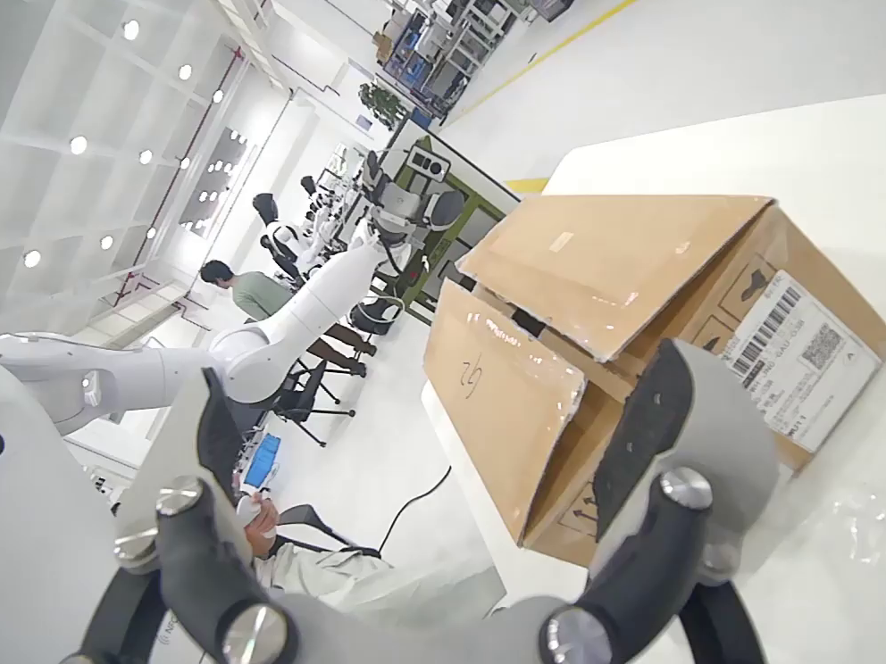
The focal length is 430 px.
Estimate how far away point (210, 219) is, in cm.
569.6
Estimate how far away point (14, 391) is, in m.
0.38
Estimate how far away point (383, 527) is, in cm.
213.6
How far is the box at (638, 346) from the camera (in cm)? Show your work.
Real size: about 28.1 cm
Edge pixels: (461, 440), (819, 251)
Size in the image = sqrt((819 - 461)^2 + (440 - 251)^2) = 405 px
Depth = focal length * real size / size in the image = 430 * 28.1 / 405 = 29.8 cm
